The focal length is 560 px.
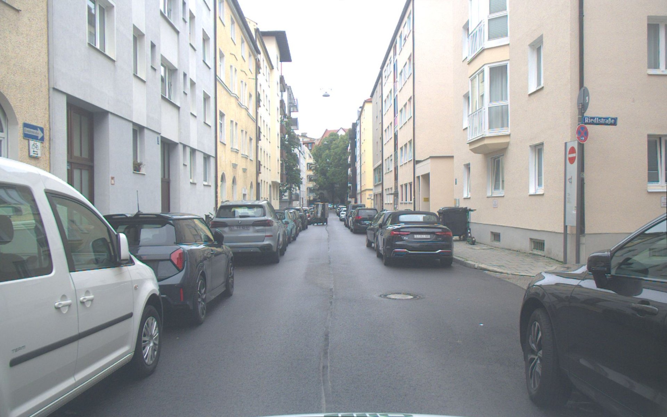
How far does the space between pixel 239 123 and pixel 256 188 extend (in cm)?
969

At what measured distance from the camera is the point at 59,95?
1199 cm

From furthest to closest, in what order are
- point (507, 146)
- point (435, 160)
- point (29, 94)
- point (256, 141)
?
point (256, 141)
point (435, 160)
point (507, 146)
point (29, 94)

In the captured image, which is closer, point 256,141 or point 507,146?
point 507,146

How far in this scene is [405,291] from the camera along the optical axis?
32.4 feet

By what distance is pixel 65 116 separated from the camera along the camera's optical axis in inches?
480

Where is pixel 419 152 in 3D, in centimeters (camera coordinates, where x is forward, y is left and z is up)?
(3605, -515, 324)

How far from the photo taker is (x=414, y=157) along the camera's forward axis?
119 ft

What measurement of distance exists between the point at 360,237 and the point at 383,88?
29897 mm

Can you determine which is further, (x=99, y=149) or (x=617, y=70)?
(x=99, y=149)

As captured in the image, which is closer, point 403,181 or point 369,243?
point 369,243

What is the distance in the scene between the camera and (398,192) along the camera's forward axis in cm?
4486

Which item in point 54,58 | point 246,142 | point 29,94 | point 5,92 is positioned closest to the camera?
point 5,92

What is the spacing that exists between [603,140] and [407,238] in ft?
17.3

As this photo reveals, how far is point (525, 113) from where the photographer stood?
1675 cm

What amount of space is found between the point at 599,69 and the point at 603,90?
494 mm

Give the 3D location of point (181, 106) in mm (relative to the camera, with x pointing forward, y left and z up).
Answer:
(21958, 6176, 3667)

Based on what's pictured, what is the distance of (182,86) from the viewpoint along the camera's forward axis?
22.2m

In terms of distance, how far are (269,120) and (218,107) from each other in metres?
27.8

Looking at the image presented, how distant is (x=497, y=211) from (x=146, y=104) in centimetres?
1218

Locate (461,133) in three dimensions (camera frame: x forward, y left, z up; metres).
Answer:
(24.32, -5.33, 2.94)

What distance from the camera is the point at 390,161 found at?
51.0 meters

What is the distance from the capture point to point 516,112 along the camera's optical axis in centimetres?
1753
